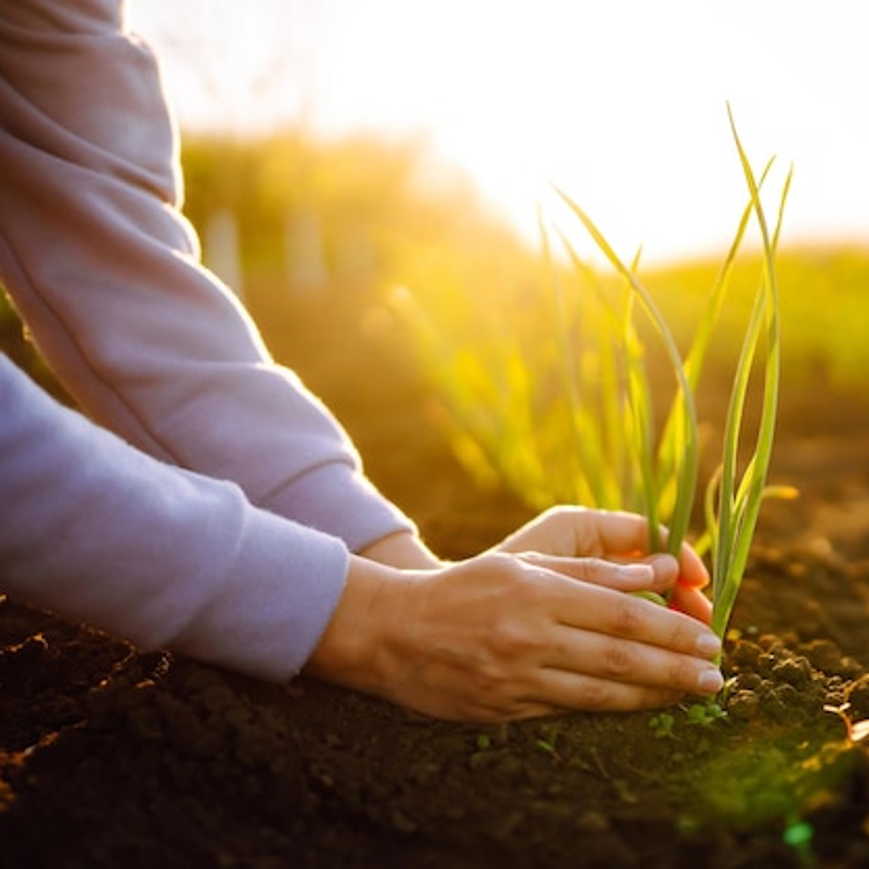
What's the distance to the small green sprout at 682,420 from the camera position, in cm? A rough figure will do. 85 centimetres.
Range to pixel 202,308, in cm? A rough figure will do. 84 centimetres.
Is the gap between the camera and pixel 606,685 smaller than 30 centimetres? No.
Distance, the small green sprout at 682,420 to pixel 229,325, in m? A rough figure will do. 0.22 metres.
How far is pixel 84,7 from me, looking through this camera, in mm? 823 millimetres.
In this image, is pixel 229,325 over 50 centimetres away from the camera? Yes.
